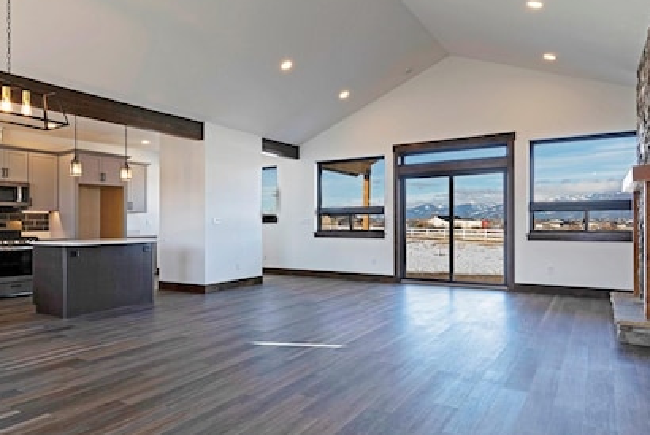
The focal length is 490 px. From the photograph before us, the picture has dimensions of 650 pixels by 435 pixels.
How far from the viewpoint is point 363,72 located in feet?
26.2

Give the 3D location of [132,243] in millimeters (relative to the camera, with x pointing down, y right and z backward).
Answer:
(346, -2554, -6197)

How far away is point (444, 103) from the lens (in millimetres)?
8889

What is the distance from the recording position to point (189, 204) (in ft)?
25.4

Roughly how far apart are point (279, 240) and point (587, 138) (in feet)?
18.7

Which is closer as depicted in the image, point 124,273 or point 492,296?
point 124,273

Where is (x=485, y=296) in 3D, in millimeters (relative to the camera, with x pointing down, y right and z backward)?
(1172, 2351, -7800)

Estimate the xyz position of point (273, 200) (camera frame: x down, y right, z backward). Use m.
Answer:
(-0.37, -1.16, -10.65)

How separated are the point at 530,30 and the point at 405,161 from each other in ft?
11.5

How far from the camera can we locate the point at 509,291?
8303mm

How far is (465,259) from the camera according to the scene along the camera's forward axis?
8.96m

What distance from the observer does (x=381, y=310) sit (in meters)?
6.44

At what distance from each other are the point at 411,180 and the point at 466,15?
3569mm

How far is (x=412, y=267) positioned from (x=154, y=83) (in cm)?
570

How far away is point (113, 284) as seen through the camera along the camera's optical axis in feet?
19.4

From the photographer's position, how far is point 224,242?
8.06 m

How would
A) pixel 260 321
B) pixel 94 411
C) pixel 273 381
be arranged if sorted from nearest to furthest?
pixel 94 411 < pixel 273 381 < pixel 260 321

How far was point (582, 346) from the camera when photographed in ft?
16.1

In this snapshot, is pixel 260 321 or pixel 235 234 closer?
pixel 260 321

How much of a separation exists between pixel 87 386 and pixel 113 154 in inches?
276

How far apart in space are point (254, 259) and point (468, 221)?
3.78m

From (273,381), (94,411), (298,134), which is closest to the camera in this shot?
(94,411)

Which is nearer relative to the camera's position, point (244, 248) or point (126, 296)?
point (126, 296)
